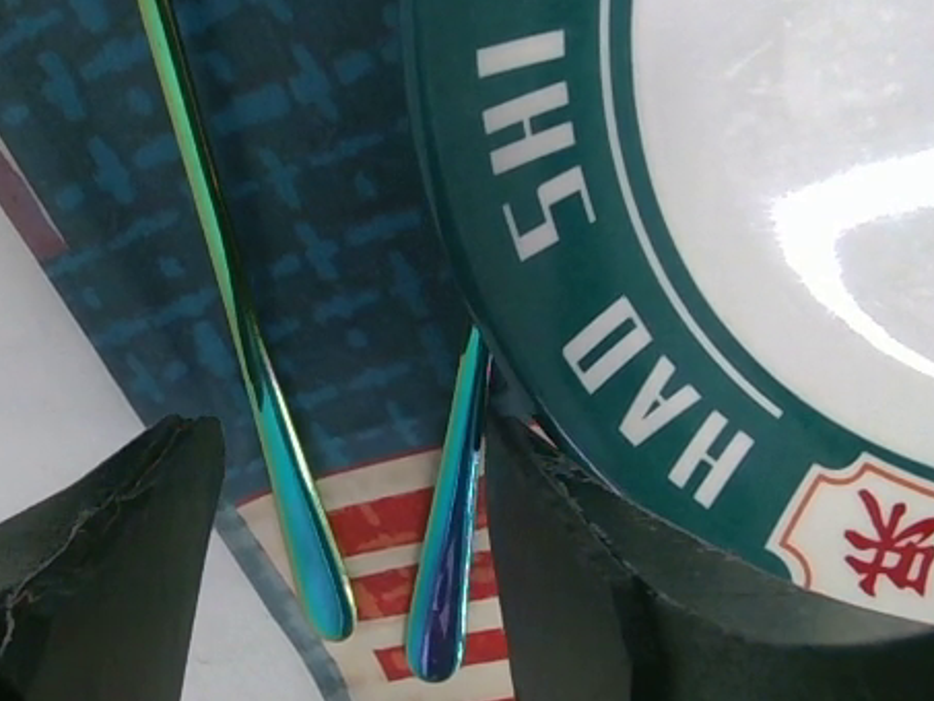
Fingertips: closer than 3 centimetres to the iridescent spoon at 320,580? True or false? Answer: False
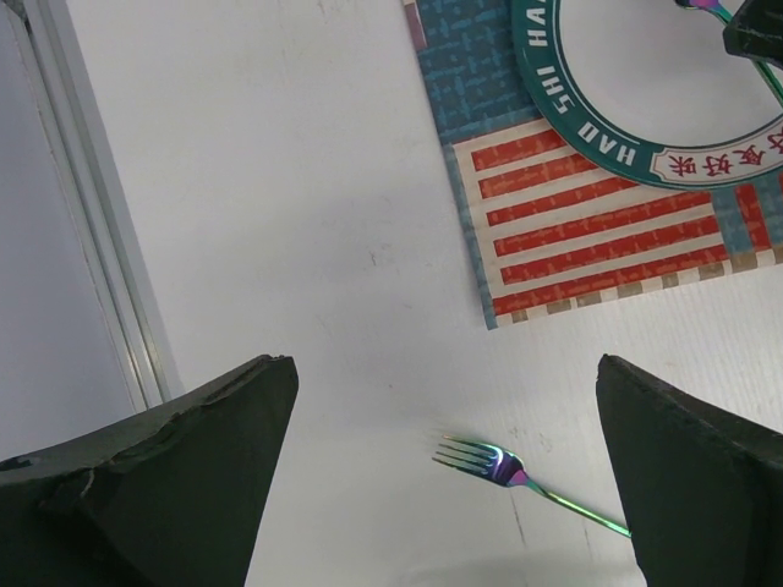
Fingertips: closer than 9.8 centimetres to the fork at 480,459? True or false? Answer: False
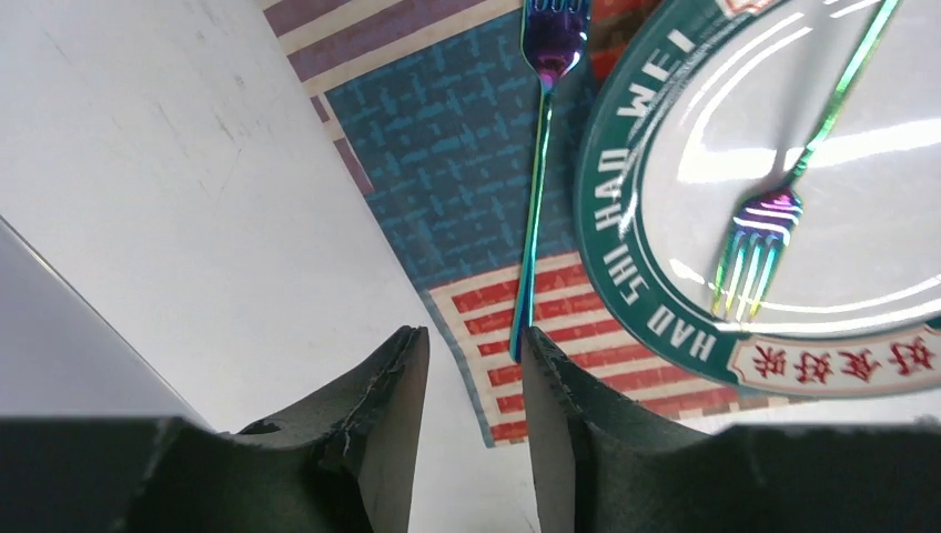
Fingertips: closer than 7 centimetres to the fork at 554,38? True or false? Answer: False
